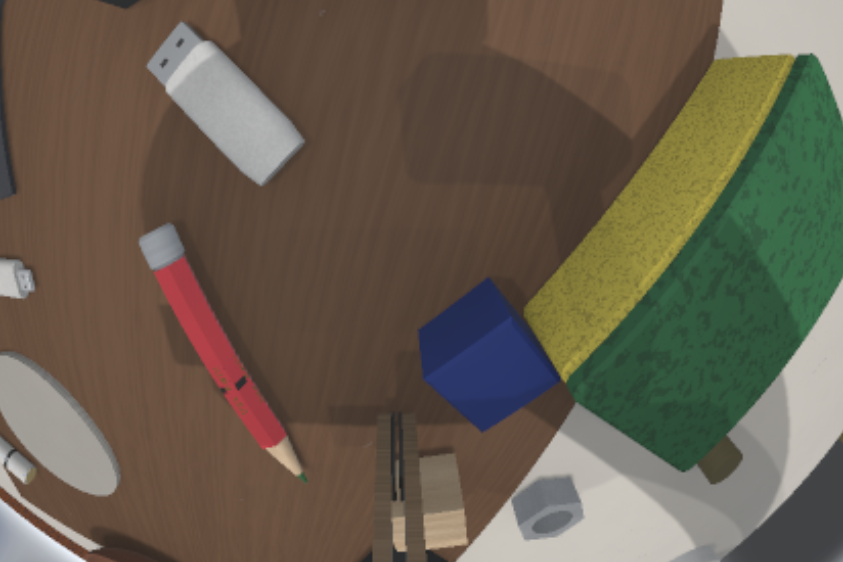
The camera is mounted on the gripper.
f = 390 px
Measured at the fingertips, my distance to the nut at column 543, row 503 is 0.07 m.
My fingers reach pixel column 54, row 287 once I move 0.12 m to the left, 0.04 m up and 0.01 m forward.
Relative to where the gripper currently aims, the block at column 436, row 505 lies 0.01 m to the right and 0.02 m down.
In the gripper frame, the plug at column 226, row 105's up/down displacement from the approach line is 0.09 m up.
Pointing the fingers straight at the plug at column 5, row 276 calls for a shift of 0.14 m to the left and 0.05 m up.
